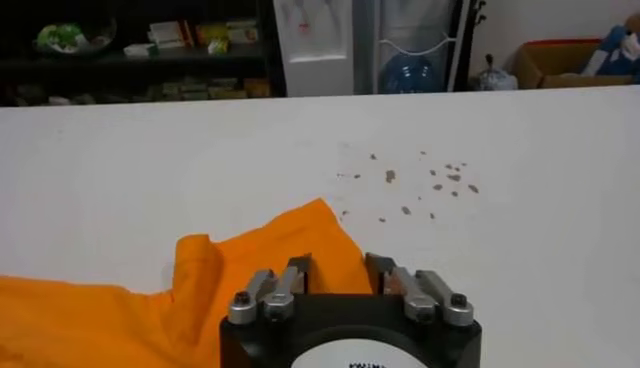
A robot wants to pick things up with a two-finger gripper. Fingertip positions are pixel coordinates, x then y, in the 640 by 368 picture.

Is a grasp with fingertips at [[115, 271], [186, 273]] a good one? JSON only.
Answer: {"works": false, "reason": "finger_hits_object"}

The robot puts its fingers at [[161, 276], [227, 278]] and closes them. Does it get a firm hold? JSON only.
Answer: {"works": true}

